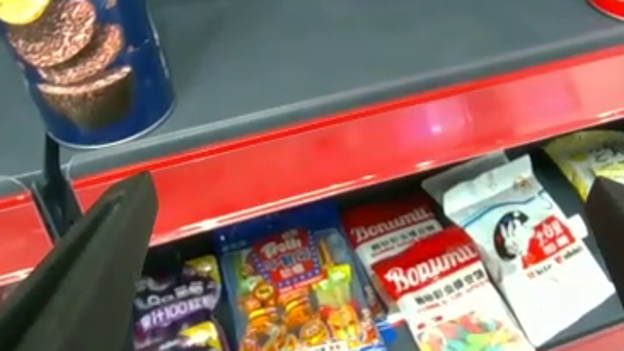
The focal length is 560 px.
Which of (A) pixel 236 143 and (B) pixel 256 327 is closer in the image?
(A) pixel 236 143

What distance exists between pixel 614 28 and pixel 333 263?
0.426m

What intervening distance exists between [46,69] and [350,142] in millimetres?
139

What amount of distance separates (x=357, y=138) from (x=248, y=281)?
0.408 meters

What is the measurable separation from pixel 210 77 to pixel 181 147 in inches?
2.17

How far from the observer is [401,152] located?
290 mm

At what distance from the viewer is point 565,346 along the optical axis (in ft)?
2.013

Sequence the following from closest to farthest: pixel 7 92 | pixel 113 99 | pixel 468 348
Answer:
pixel 113 99
pixel 7 92
pixel 468 348

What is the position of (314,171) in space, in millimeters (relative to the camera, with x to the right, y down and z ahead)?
(2, -2, 282)

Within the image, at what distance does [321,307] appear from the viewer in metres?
0.626

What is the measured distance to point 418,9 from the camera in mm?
345

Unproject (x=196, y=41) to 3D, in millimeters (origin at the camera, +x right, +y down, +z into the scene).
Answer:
(-67, -77, 337)

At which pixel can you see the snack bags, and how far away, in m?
(299, 304), 0.630 m

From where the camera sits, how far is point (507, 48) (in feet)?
1.002

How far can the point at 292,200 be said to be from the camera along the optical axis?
0.933 feet

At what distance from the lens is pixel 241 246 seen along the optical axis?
2.254ft

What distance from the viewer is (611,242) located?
0.117m

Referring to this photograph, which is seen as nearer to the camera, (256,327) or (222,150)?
(222,150)
